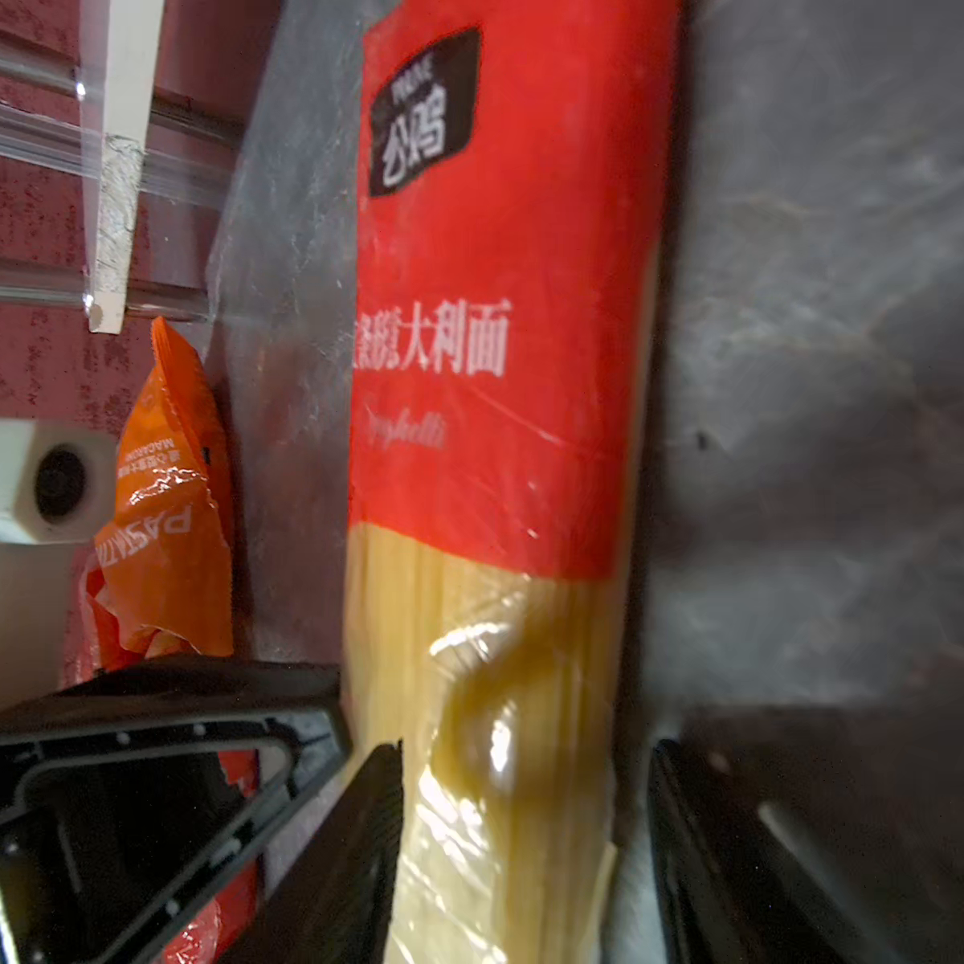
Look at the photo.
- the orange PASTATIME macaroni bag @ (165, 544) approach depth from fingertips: 19.5 centimeters
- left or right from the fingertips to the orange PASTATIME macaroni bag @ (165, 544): left
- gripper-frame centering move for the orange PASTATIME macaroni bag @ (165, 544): left 19.5 centimeters, down 8.5 centimeters
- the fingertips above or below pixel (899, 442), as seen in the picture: below
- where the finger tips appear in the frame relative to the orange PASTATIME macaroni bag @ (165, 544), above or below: below
